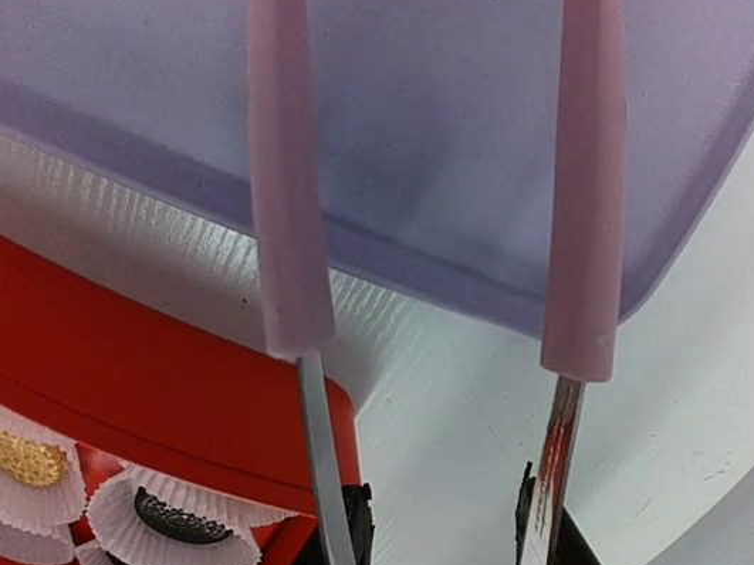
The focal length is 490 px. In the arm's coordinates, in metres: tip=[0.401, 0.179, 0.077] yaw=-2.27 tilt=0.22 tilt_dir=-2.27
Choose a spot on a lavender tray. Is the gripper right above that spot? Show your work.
Lavender tray: pixel (426, 57)
Where the gripper would land: (388, 311)
Gap right in the image ≈ 0.013 m
Gap up in the image ≈ 0.082 m
Image right, in the arm's axes = (cos(yaw), sin(yaw)) = (cos(-2.27), sin(-2.27)) = (-0.644, -0.765)
Image up, in the arm's axes = (-sin(yaw), cos(yaw)) = (0.765, -0.644)
Move = gap right × image right + gap up × image up = 0.013 × (-0.644, -0.765) + 0.082 × (0.765, -0.644) = (0.054, -0.063) m
New position = tip + move = (0.401, 0.179) + (0.054, -0.063) = (0.455, 0.116) m
Distance to move = √(0.054² + (-0.063)²) = 0.083 m
Lined up (within 0.02 m)? 0.083 ≥ 0.02, so no
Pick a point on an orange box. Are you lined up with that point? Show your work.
Orange box: pixel (129, 384)
Where the gripper would land: (388, 311)
Gap right in the image ≈ -0.078 m
Gap up in the image ≈ 0.007 m (as if seen from straight overhead; perspective puts the point's pixel below the landing spot)
Image right, in the arm's axes = (cos(yaw), sin(yaw)) = (cos(-2.27), sin(-2.27)) = (-0.644, -0.765)
Image up, in the arm's axes = (-sin(yaw), cos(yaw)) = (0.765, -0.644)
Move = gap right × image right + gap up × image up = -0.078 × (-0.644, -0.765) + 0.007 × (0.765, -0.644) = (0.056, 0.055) m
New position = tip + move = (0.401, 0.179) + (0.056, 0.055) = (0.457, 0.234) m
Distance to move = √(0.056² + 0.055²) = 0.078 m
Lined up (within 0.02 m)? 0.078 ≥ 0.02, so no
